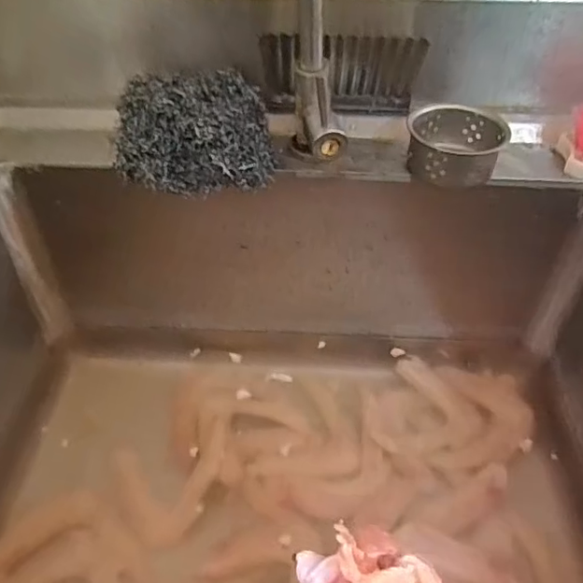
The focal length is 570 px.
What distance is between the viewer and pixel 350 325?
572 millimetres

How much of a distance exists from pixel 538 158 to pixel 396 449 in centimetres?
28.3

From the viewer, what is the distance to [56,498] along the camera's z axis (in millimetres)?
475

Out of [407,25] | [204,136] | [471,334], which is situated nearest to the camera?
[204,136]

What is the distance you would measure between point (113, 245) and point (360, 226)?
9.00 inches

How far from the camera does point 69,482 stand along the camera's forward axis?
0.484 meters

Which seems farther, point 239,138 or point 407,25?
point 407,25

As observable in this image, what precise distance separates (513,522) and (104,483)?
1.138 feet

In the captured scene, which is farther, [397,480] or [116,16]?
[116,16]

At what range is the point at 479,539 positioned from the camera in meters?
0.463

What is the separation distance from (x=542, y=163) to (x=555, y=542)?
0.311m

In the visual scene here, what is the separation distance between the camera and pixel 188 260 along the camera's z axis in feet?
1.757

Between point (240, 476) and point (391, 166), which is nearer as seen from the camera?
point (391, 166)

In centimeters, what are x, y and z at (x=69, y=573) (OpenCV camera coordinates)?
(-17.3, 22.0, 44.6)

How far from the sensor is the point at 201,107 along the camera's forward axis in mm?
427

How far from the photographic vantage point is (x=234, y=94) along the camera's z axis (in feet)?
1.489

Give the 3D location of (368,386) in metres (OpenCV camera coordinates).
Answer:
(0.076, 0.094, 0.563)

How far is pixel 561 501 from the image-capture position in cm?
48.1

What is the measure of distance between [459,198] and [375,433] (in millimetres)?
226

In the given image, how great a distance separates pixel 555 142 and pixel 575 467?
0.899 ft

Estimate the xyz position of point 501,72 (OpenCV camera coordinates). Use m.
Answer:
(0.178, -0.186, 0.484)

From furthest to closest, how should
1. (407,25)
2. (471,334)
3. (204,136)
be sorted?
(471,334)
(407,25)
(204,136)

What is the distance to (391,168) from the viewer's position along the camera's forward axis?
45.1 cm
